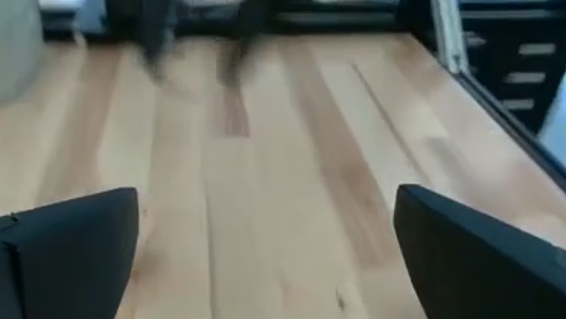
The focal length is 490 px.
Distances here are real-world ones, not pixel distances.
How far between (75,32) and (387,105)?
1.196 ft

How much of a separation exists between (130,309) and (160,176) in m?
0.121

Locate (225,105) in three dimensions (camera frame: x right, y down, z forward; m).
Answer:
(-0.057, -0.053, 0.477)

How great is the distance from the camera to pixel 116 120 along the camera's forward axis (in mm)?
440

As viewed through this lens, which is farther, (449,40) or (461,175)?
(449,40)

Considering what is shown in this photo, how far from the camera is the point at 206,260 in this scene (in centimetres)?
32.2

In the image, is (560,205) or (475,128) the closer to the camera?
(560,205)

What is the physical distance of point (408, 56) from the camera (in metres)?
0.593

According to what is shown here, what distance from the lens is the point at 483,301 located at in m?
0.082

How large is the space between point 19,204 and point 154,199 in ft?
0.327

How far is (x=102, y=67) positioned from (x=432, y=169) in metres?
0.351

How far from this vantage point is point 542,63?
2.352 feet

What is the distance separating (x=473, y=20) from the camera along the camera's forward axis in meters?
0.657

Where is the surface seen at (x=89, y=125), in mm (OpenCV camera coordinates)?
(-177, -31, 431)

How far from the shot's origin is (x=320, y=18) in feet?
2.082

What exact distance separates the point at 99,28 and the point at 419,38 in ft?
1.304

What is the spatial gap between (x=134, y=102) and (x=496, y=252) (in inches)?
17.01

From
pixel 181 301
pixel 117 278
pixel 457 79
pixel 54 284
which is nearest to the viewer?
pixel 54 284

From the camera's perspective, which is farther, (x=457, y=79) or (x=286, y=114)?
(x=457, y=79)

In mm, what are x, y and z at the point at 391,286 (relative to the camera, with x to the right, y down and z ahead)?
(66, 78, 323)

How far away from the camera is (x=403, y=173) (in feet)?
1.362

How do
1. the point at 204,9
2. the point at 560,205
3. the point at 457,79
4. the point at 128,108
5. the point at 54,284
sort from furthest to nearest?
the point at 204,9, the point at 457,79, the point at 128,108, the point at 560,205, the point at 54,284

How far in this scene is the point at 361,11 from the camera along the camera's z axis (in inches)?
25.98
